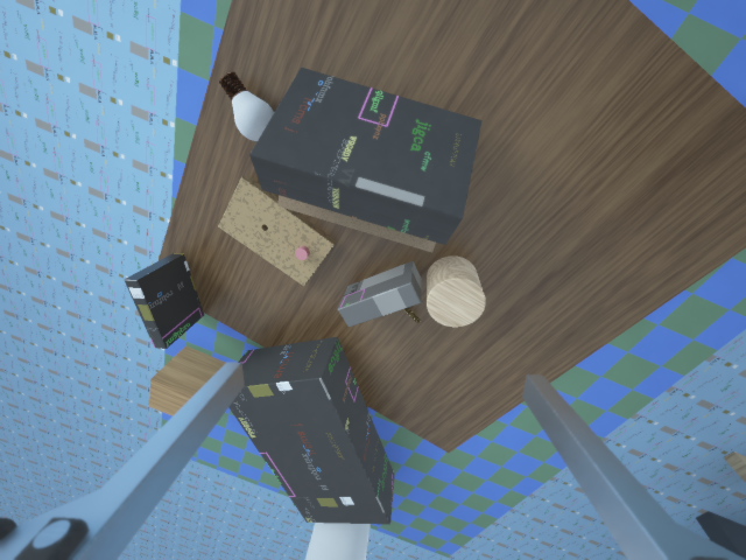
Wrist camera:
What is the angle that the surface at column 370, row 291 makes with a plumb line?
1°
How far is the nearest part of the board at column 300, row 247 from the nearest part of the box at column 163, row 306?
6.0 cm
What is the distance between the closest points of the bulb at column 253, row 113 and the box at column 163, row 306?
14.4 cm
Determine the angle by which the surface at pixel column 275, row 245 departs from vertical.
90°
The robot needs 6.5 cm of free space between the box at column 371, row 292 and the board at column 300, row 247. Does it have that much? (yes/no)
No
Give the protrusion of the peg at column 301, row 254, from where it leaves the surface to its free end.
0.7 cm
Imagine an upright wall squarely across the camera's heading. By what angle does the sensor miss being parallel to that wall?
61°
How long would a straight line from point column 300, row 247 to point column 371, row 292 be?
7.4 cm
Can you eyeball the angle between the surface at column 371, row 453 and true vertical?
0°
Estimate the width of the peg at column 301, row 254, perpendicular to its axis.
1.1 cm
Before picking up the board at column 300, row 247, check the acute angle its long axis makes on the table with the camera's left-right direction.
36°
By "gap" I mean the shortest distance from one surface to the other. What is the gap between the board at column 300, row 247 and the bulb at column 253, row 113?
3.3 cm
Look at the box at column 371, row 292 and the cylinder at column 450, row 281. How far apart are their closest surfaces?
0.4 cm
